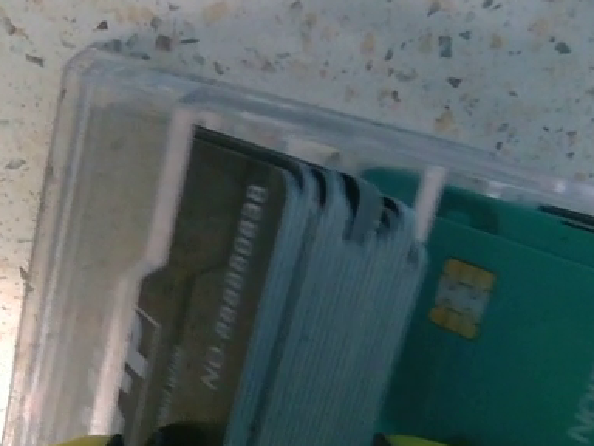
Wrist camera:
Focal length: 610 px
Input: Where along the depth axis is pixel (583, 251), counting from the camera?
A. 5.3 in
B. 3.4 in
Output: B. 3.4 in
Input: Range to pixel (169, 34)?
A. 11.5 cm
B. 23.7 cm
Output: A. 11.5 cm
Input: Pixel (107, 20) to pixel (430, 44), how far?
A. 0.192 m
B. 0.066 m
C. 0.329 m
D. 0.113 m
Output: B. 0.066 m
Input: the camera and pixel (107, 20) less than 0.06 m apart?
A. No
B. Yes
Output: A. No
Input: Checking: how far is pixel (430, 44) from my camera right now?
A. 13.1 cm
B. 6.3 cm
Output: A. 13.1 cm
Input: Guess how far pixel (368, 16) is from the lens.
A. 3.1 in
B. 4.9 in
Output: B. 4.9 in
